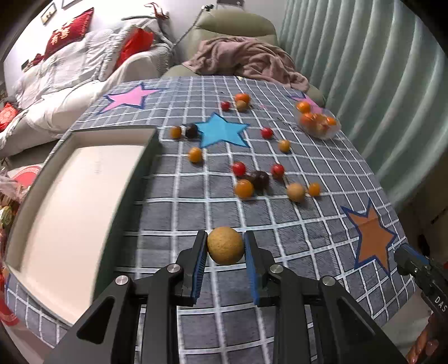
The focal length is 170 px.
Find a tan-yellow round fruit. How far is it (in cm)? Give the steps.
Pixel: (224, 243)
Endpoints: (224, 226), (227, 265)
Span in pixels = √((227 − 224)² + (265 − 226)²) = 39 px
True span ≈ 2.6 cm
Depth = focal length × true span / span in pixels = 170 × 2.6 / 39 = 11.3 cm
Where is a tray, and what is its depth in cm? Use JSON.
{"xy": [112, 157], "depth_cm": 23.7}
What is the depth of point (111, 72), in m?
0.746
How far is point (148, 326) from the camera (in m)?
0.043
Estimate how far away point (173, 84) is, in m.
0.466
